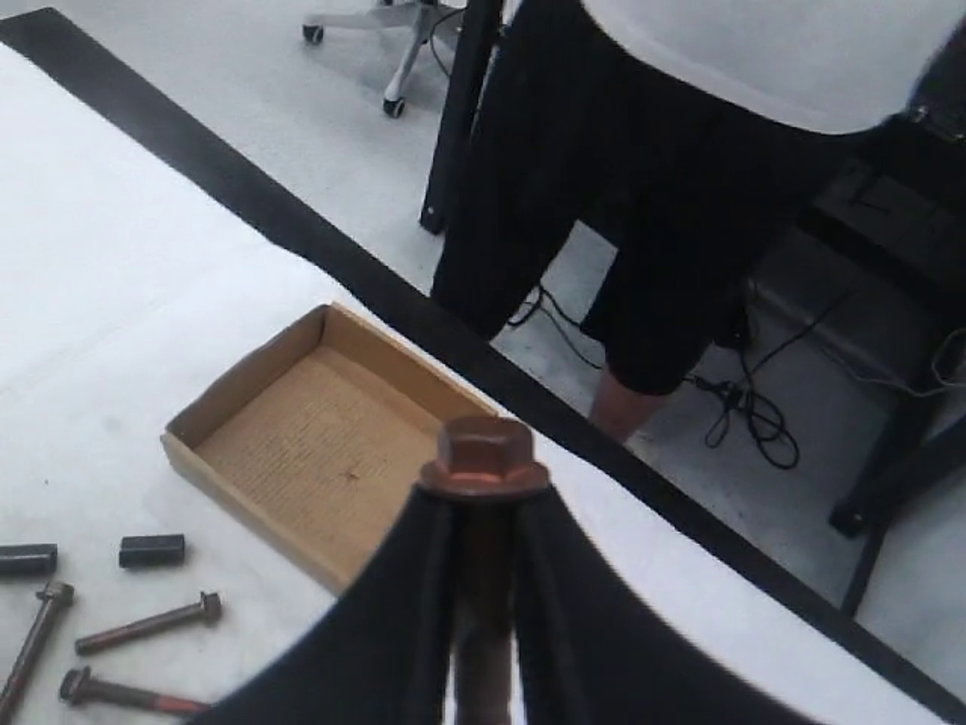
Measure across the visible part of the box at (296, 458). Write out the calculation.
Real span ≈ 16.1 cm
Edge pixels: (243, 523), (396, 340)
Apparent span = sqrt((396 - 243)^2 + (523 - 340)^2) = 239 px
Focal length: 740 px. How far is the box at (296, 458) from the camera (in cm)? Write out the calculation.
Depth = focal length * real span / apparent span = 740 * 16.1 / 239 = 49.8 cm
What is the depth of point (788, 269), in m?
1.830
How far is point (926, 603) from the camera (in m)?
1.139
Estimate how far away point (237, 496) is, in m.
0.447
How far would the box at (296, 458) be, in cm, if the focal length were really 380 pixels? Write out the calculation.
Depth = focal length * real span / apparent span = 380 * 16.1 / 239 = 25.6 cm
